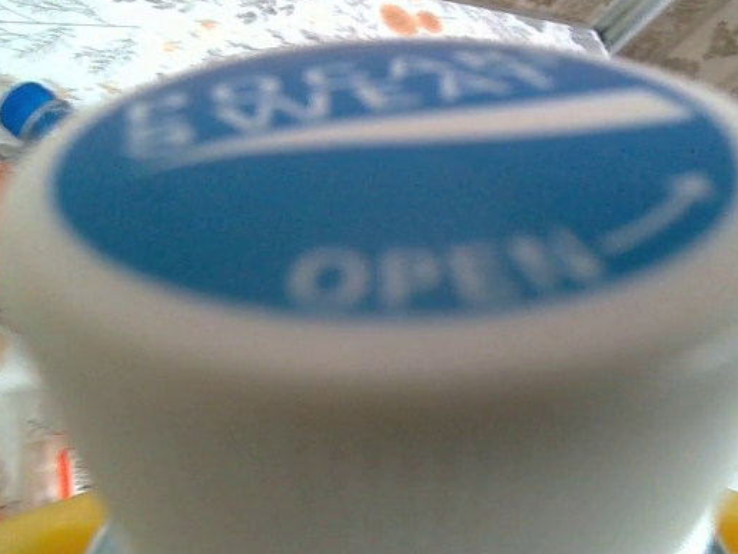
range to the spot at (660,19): 72.6 cm.
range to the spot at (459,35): 57.0 cm.
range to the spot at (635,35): 75.6 cm.
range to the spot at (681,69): 71.0 cm.
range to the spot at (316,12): 48.3 cm.
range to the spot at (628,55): 77.0 cm.
